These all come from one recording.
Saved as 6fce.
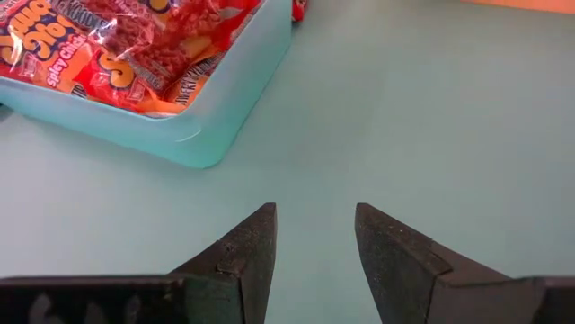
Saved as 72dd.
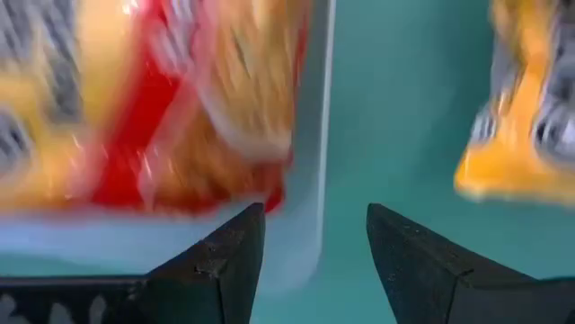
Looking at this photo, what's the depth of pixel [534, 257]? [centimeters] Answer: 13.8 cm
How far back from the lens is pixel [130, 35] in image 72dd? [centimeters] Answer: 9.5 cm
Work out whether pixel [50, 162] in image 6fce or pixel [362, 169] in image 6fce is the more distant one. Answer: pixel [50, 162] in image 6fce
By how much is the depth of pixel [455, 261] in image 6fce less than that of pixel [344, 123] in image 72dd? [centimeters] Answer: 8.6 cm
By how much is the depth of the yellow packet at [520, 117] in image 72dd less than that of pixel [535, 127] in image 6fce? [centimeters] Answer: 10.7 cm
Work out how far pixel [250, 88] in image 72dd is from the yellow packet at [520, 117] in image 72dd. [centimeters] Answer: 9.2 cm
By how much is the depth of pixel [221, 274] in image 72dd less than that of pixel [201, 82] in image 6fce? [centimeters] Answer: 14.9 cm
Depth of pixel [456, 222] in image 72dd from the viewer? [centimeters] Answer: 14.3 cm
